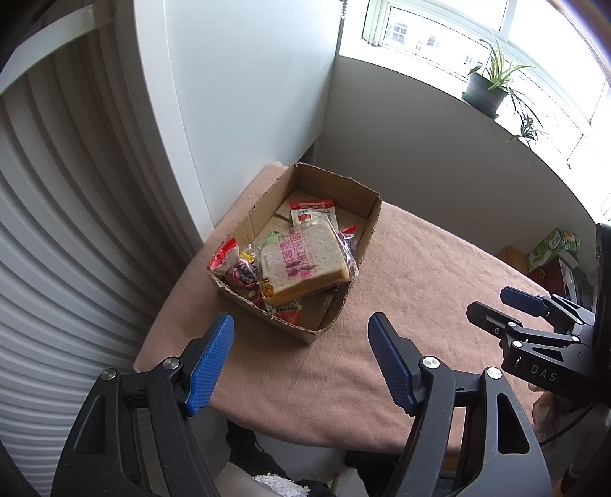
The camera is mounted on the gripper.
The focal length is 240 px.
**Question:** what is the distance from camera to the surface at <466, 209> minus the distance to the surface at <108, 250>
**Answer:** 453 millimeters

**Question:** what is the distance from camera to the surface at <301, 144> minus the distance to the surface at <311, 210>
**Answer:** 244 millimeters

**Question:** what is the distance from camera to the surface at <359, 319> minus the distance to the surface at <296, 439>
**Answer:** 83 millimeters

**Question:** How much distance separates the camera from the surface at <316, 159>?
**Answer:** 900 millimeters

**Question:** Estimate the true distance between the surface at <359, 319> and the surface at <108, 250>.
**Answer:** 417 millimeters

